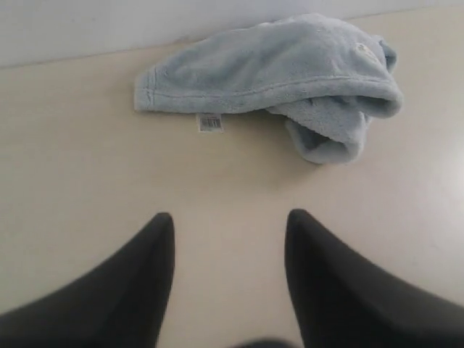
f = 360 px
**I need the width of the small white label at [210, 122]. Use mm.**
approximately 26 mm

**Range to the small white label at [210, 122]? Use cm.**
approximately 39.7 cm

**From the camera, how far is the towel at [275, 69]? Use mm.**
approximately 376 mm

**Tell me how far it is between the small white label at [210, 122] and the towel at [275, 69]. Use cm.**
approximately 9.0 cm

